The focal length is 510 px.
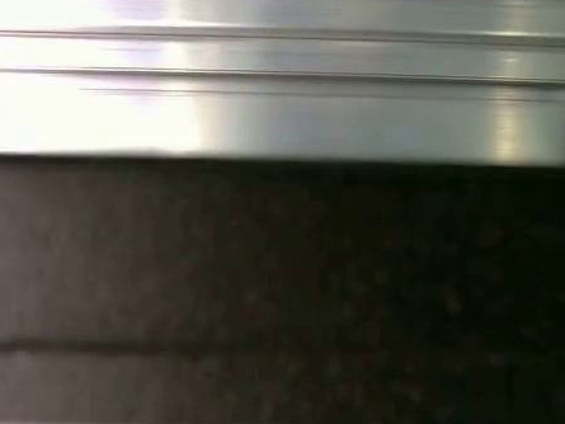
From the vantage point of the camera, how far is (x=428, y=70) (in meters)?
0.19

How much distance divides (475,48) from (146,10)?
0.416 ft

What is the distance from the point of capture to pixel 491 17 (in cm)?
18.2

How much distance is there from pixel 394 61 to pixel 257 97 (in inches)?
2.15

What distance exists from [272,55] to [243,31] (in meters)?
0.01

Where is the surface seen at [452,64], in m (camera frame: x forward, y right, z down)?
(0.185, 0.065, -0.056)

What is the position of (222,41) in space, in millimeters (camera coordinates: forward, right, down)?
(192, -23, -65)

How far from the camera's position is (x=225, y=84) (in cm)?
19.7

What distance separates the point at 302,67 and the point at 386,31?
35 millimetres

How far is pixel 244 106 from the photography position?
0.647 feet

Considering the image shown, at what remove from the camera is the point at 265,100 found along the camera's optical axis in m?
0.20

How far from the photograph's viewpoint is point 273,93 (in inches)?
7.71

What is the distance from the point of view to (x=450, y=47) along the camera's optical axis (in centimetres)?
18.5

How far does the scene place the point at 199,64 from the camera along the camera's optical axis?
0.19 meters

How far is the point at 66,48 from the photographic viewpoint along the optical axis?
19.9cm

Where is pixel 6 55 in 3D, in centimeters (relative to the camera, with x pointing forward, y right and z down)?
(20.2, -10.8, -6.2)
